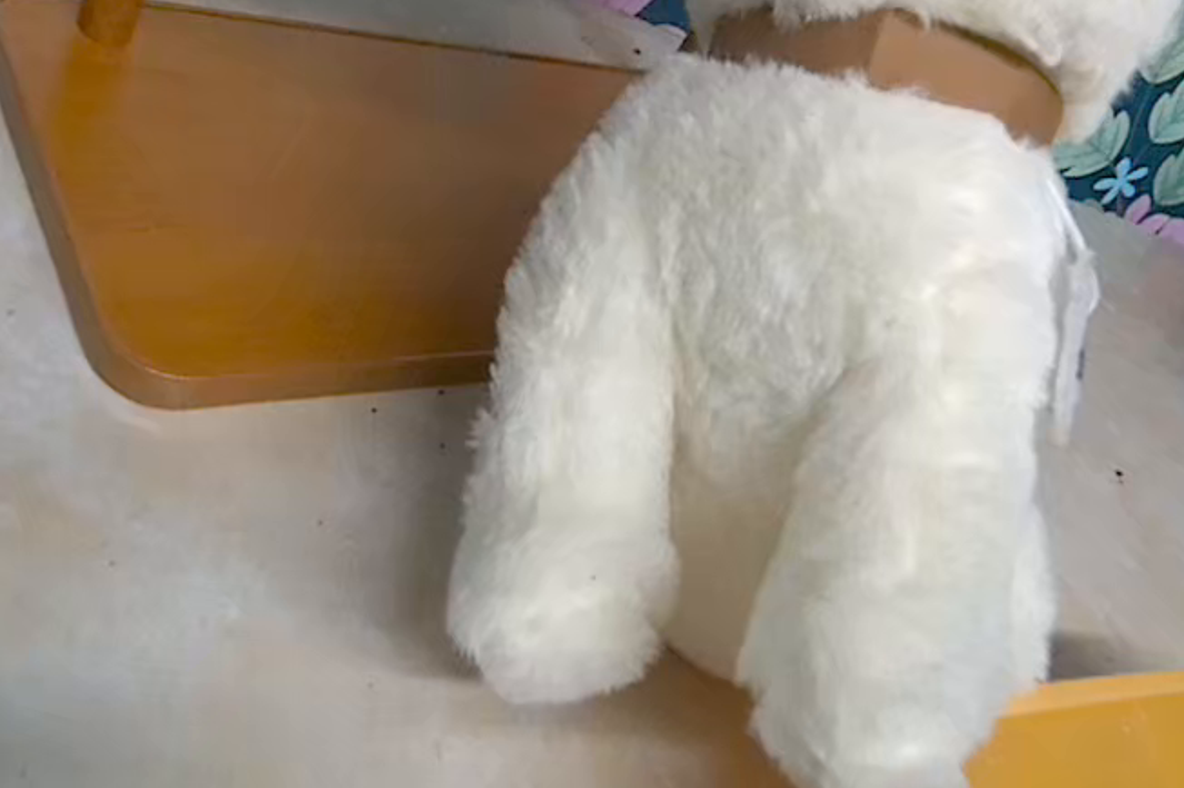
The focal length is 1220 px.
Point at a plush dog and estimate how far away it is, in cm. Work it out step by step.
Position in the image: (805, 271)
Opposite edges: (596, 131), (1080, 245)
Size in the image = √((1080 - 596)² + (245 - 131)²) = 497 px
Physical size ≈ 10.1 cm
Depth = focal length × physical size / size in the image = 1220 × 10.1 / 497 = 24.8 cm
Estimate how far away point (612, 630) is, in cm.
23.5
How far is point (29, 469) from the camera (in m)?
0.252
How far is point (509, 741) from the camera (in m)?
0.268
